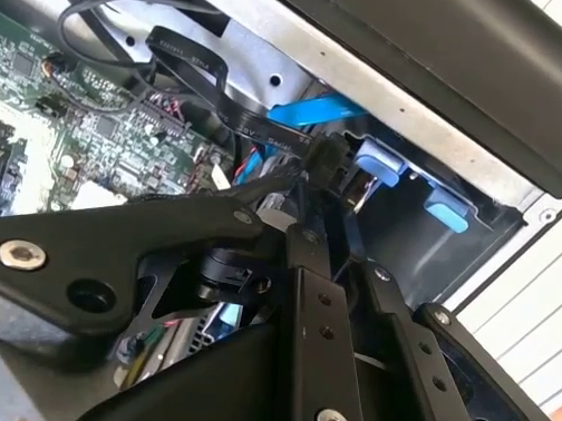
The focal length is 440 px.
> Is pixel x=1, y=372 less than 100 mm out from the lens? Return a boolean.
True
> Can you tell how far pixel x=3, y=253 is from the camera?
7.0 cm
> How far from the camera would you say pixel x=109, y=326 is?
6.8 cm
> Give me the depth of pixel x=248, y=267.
10.8 cm
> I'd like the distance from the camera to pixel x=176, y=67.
18.6 cm
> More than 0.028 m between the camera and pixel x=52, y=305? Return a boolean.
True
